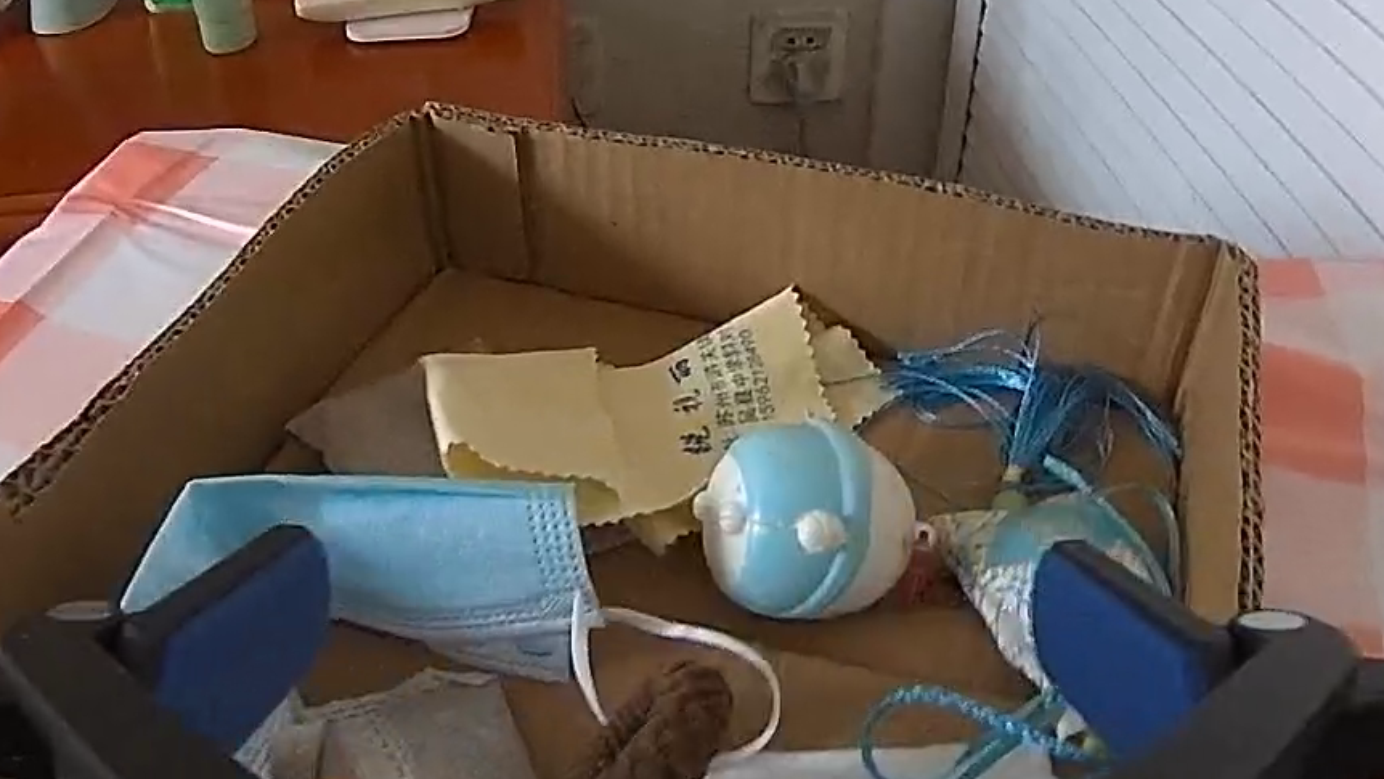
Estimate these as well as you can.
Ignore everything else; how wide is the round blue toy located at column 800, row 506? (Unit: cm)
4.7 cm
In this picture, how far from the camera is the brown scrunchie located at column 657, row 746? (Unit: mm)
222 mm
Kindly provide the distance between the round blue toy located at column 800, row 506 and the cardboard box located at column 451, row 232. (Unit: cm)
17.6 cm
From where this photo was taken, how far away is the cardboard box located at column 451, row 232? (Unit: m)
0.384 m
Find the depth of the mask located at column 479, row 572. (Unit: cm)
24.7 cm
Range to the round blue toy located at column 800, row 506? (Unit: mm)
253 mm
